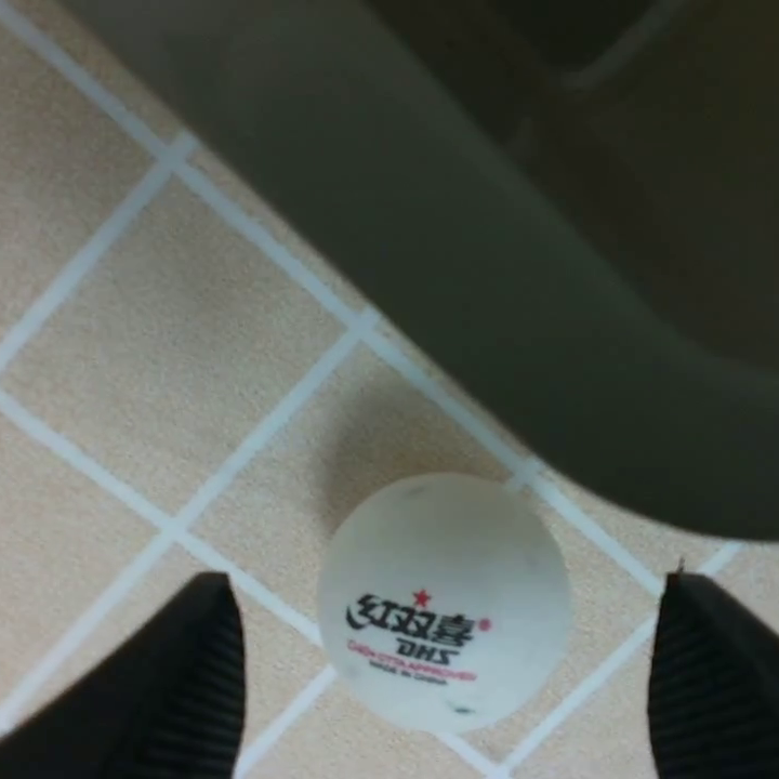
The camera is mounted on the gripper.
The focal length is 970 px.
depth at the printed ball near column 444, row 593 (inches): 5
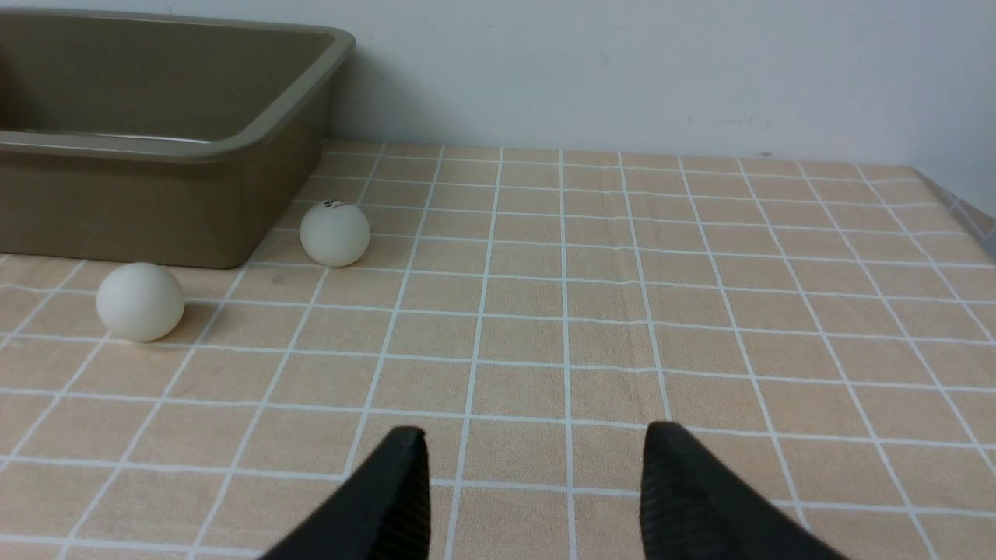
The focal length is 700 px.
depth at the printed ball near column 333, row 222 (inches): 16
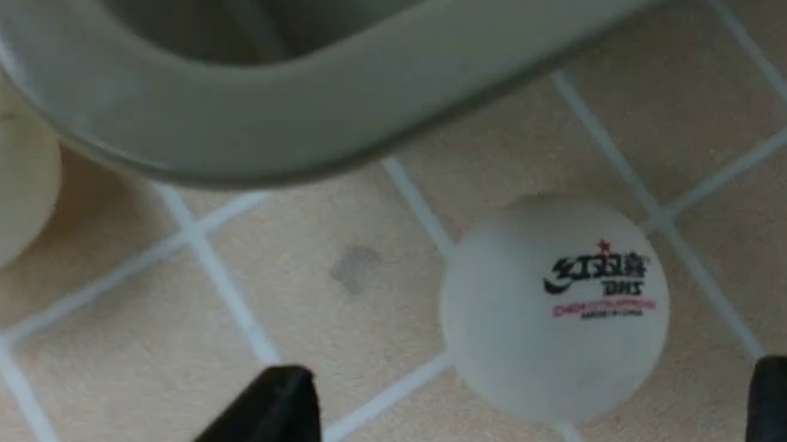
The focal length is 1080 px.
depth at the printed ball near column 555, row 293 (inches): 7
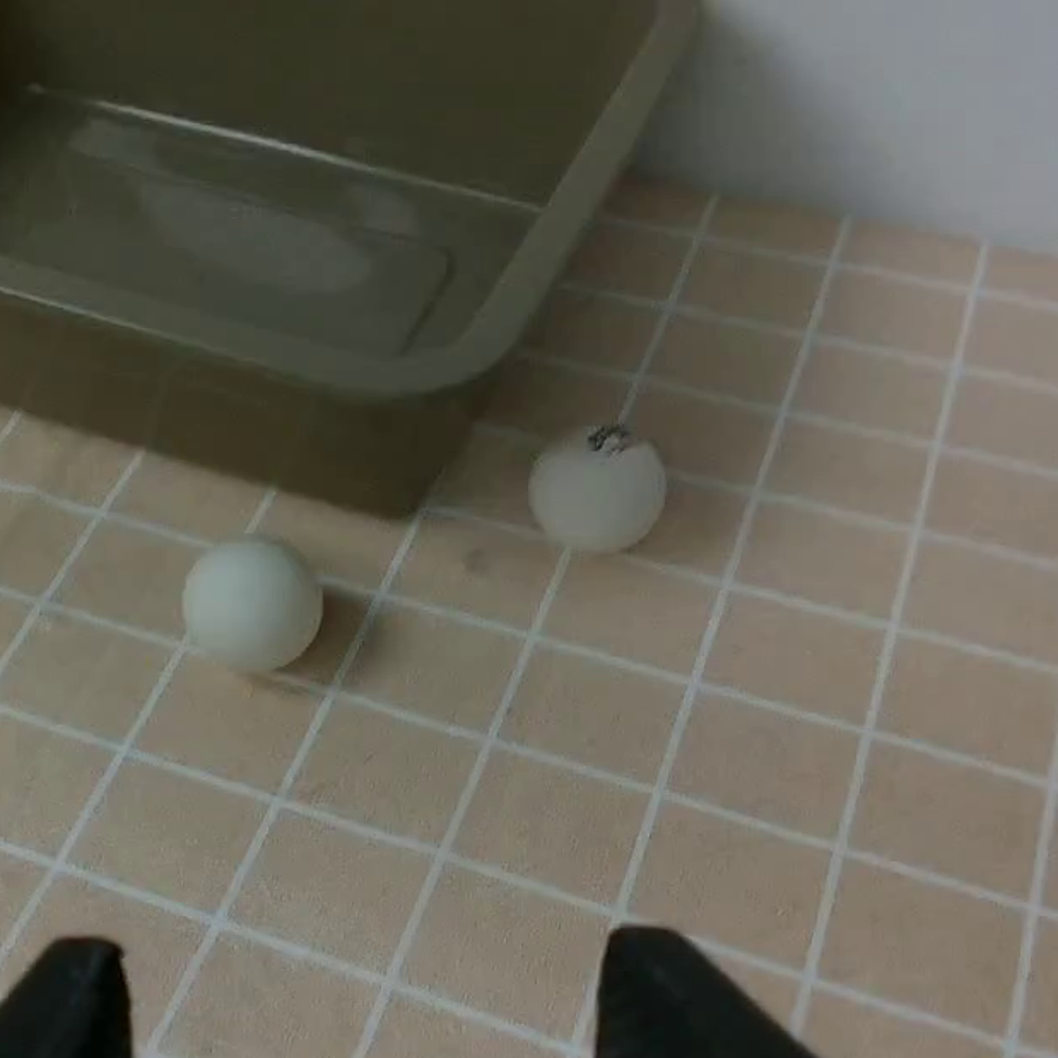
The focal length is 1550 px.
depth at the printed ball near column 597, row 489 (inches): 18
